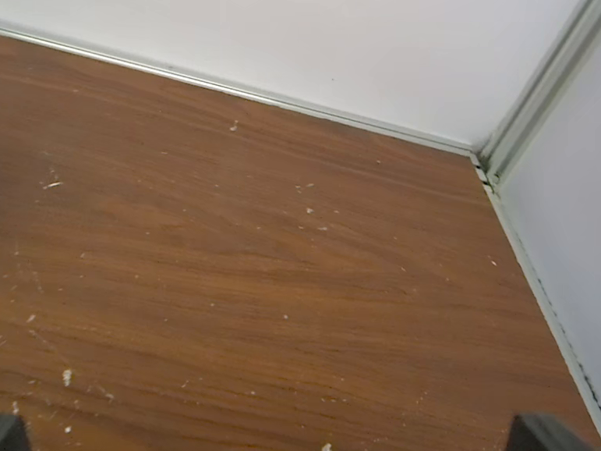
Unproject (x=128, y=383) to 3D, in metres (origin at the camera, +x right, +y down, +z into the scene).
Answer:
(-0.112, 0.093, 0.344)

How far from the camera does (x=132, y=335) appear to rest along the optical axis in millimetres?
367

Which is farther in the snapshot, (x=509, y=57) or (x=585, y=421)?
(x=509, y=57)

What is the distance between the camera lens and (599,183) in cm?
52.0

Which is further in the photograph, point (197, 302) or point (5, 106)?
point (5, 106)

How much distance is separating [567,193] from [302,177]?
26.3cm

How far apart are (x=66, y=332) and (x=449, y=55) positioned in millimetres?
478

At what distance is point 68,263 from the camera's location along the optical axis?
0.383 m

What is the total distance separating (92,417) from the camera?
1.058ft

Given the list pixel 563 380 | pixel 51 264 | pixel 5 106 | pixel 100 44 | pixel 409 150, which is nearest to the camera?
pixel 51 264

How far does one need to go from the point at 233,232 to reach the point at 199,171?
8.0cm

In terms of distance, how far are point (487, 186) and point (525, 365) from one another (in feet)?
0.792

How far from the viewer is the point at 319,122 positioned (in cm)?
66.1

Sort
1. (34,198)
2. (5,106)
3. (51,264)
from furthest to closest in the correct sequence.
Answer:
(5,106) > (34,198) > (51,264)

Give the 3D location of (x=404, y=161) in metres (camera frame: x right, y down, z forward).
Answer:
(0.126, -0.077, 0.660)

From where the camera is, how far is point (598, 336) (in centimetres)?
50.1

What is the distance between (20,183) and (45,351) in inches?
5.92

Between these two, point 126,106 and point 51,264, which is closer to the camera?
point 51,264

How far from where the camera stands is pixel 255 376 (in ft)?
1.263

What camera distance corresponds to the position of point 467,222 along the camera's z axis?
62.7 cm

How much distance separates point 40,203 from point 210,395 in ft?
0.655

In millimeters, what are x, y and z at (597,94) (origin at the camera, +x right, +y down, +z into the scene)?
(288, -124, 537)

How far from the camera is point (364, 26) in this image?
0.566m
